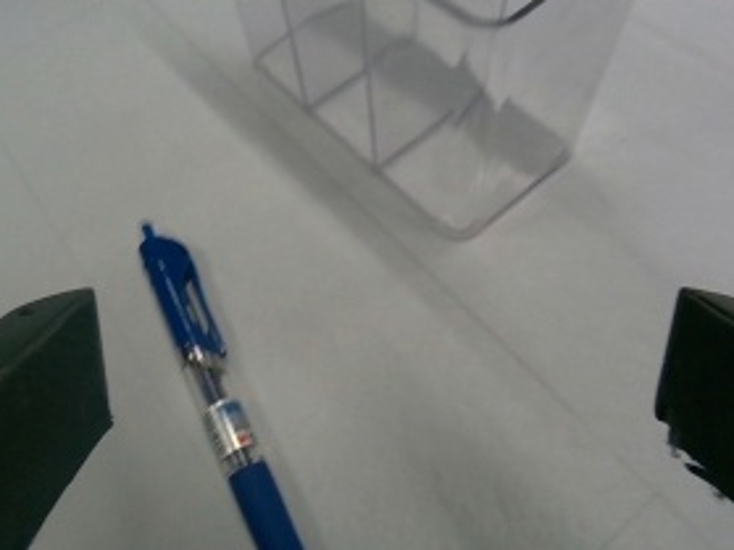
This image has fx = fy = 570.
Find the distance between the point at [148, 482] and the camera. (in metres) 0.164
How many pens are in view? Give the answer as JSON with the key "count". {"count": 1}
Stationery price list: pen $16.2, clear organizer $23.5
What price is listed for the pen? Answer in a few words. $16.2
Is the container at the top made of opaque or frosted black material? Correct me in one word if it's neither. Transparent
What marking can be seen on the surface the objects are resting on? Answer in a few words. Faint straight lines or creases
